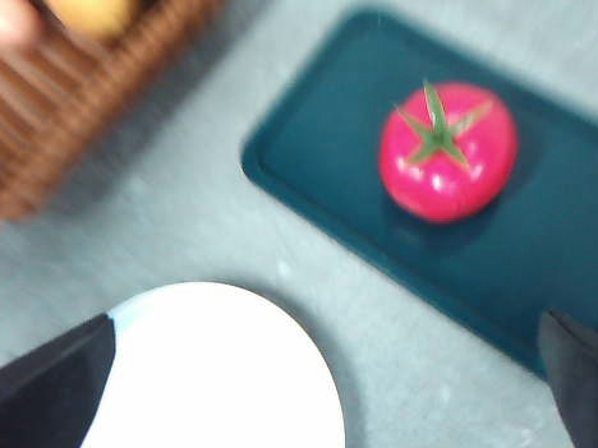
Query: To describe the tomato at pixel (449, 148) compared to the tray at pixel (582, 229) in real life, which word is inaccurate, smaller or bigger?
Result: bigger
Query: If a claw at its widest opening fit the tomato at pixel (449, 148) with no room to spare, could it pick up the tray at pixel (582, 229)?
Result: no
